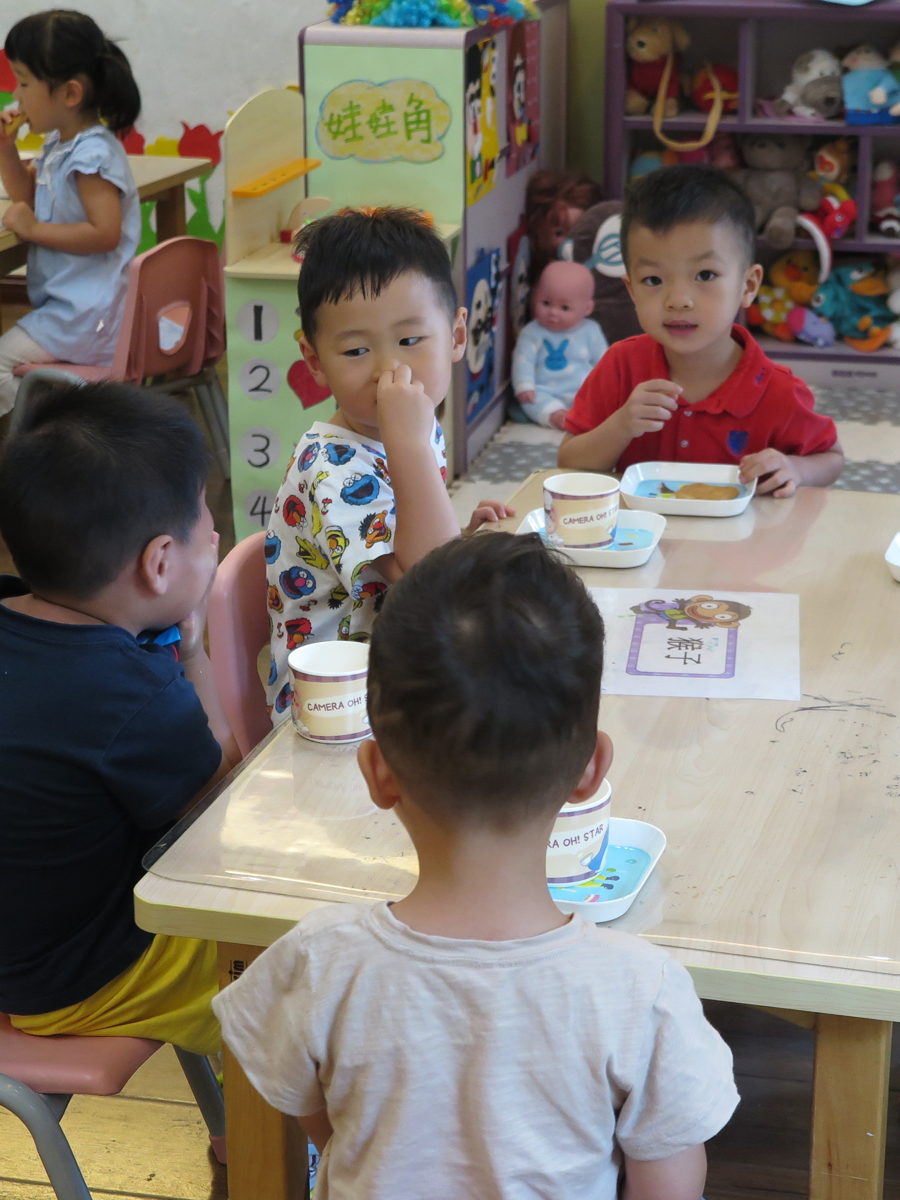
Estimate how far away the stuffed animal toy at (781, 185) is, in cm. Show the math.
Opposite edges: (776, 135), (776, 248)
Real size: about 31.5 cm
Apparent size = 248 - 135 = 113 px
Focal length: about 1680 px
Depth = focal length * real size / apparent size = 1680 * 31.5 / 113 = 468.3 cm
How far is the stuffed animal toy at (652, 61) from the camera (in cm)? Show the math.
Opposite edges: (650, 17), (645, 114)
Real size: about 27.0 cm
Apparent size = sqrt((650 - 645)^2 + (114 - 17)^2) = 97 px
Depth = focal length * real size / apparent size = 1680 * 27.0 / 97 = 467.6 cm
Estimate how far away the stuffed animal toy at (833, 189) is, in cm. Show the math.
Opposite edges: (834, 139), (834, 239)
Real size: about 27.9 cm
Apparent size = 239 - 139 = 100 px
Depth = focal length * real size / apparent size = 1680 * 27.9 / 100 = 468.7 cm
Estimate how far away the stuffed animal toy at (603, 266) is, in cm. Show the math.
Opposite edges: (591, 206), (612, 342)
Real size: about 36.6 cm
Apparent size = sqrt((612 - 591)^2 + (342 - 206)^2) = 138 px
Depth = focal length * real size / apparent size = 1680 * 36.6 / 138 = 445.6 cm
